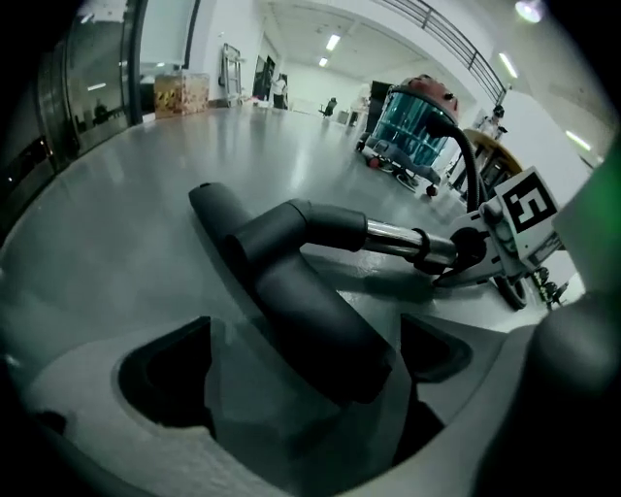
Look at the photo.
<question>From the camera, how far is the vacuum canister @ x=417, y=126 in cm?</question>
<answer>36.5 cm</answer>
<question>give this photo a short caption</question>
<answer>vacuum head on a shiny grey floor</answer>
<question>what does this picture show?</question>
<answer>a wide-angle view from a gripper shows a black vacuum floor head with a metal tube on a shiny grey floor, with a red and teal vacuum canister behind it.</answer>
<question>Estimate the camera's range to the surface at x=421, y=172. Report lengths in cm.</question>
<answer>46.8 cm</answer>
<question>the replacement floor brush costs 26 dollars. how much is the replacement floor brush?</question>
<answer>26 dollars</answer>
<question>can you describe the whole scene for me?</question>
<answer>it's a big indoor space with white walls, a glossy grey floor and bright ceiling lights, seen through a fisheye lens. a black vacuum head lies on the floor in front of the gripper, joined to a metal tube, and a canister with a see-through teal body and a reddish top stands further back. there are glass panels on the left and a few people far off in the background.</answer>
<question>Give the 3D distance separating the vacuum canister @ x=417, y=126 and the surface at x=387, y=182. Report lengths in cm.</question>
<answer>25.4 cm</answer>
